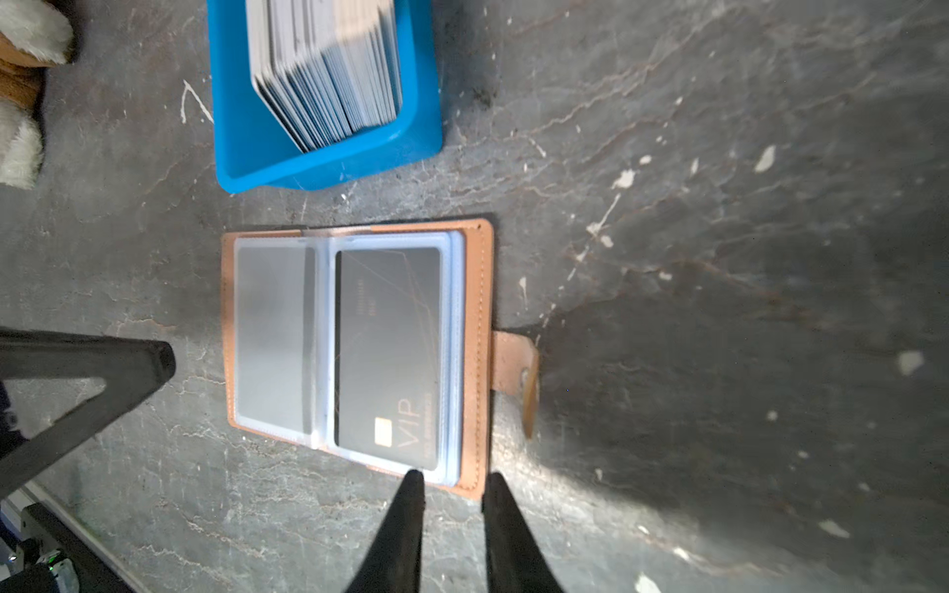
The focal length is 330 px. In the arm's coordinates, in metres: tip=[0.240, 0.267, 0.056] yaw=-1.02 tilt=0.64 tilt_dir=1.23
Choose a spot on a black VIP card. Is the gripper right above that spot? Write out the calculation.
Black VIP card: at (387, 280)
Going straight down, the gripper lands at: (491, 437)
Error right in the image ~ -0.047 m
Error up in the image ~ 0.058 m
Image right, in the arm's axes = (cos(yaw), sin(yaw)) = (cos(-1.02), sin(-1.02)) = (0.523, -0.852)
Image up, in the arm's axes = (-sin(yaw), cos(yaw)) = (0.852, 0.523)
Move = error right * image right + error up * image up = -0.047 * (0.523, -0.852) + 0.058 * (0.852, 0.523) = (0.025, 0.070) m
New position = tip + move = (0.240, 0.267) + (0.025, 0.070) = (0.265, 0.337) m
Distance to move = sqrt(0.025**2 + 0.070**2) = 0.074 m
Lined up (within 0.02 m)? 0.074 >= 0.02, so no
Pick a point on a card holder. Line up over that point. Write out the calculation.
Card holder: at (498, 355)
Going straight down, the gripper lands at: (491, 437)
Error right in the image ~ 0.002 m
Error up in the image ~ 0.029 m
Image right, in the arm's axes = (cos(yaw), sin(yaw)) = (cos(-1.02), sin(-1.02)) = (0.523, -0.852)
Image up, in the arm's axes = (-sin(yaw), cos(yaw)) = (0.852, 0.523)
Move = error right * image right + error up * image up = 0.002 * (0.523, -0.852) + 0.029 * (0.852, 0.523) = (0.026, 0.013) m
New position = tip + move = (0.240, 0.267) + (0.026, 0.013) = (0.266, 0.280) m
Distance to move = sqrt(0.026**2 + 0.013**2) = 0.029 m
Already lined up (within 0.02 m)? 0.029 >= 0.02, so no
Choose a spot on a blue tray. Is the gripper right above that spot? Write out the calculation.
Blue tray: at (258, 155)
Going straight down, the gripper lands at: (491, 437)
Error right in the image ~ -0.098 m
Error up in the image ~ 0.110 m
Image right, in the arm's axes = (cos(yaw), sin(yaw)) = (cos(-1.02), sin(-1.02)) = (0.523, -0.852)
Image up, in the arm's axes = (-sin(yaw), cos(yaw)) = (0.852, 0.523)
Move = error right * image right + error up * image up = -0.098 * (0.523, -0.852) + 0.110 * (0.852, 0.523) = (0.042, 0.141) m
New position = tip + move = (0.240, 0.267) + (0.042, 0.141) = (0.282, 0.408) m
Distance to move = sqrt(0.042**2 + 0.141**2) = 0.147 m
Lined up (within 0.02 m)? 0.147 >= 0.02, so no
